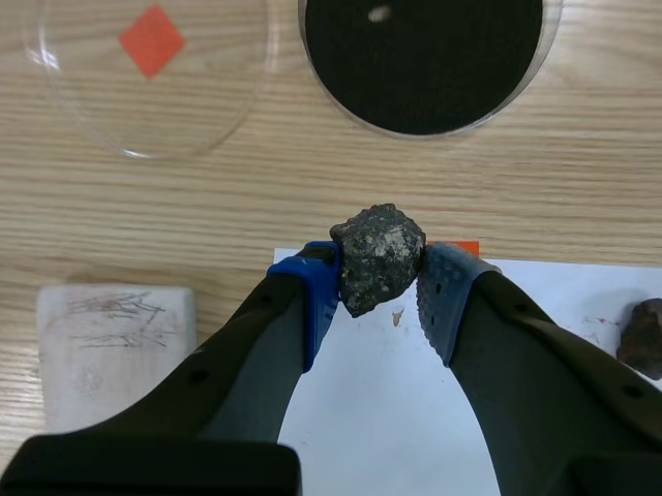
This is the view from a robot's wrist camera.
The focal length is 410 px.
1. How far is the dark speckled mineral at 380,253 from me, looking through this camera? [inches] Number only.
4.9
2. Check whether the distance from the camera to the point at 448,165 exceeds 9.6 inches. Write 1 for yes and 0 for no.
0
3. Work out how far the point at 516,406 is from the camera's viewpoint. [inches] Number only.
3.6
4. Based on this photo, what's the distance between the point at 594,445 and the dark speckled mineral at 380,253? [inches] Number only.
2.9
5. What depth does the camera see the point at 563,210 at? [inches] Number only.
6.2
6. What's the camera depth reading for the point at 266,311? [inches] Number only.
3.9
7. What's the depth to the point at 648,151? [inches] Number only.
6.0
